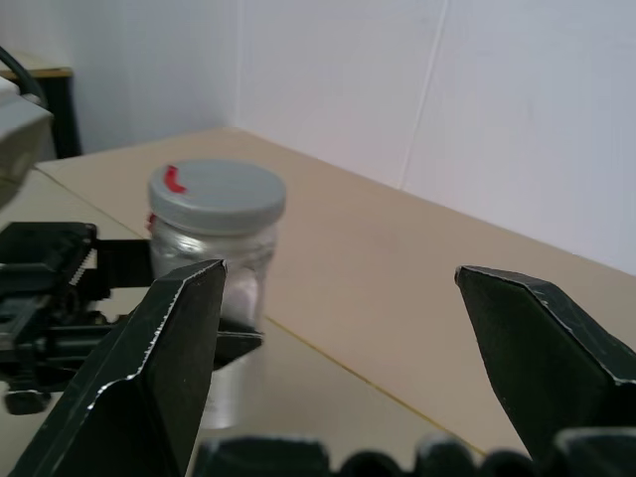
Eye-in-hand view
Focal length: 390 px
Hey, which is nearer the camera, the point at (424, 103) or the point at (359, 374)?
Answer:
the point at (359, 374)
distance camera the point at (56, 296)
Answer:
137 millimetres
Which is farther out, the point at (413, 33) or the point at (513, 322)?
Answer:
the point at (413, 33)
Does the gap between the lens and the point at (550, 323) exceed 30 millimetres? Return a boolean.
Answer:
true
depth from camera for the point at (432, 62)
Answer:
567 millimetres
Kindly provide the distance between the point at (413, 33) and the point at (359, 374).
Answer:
496 millimetres
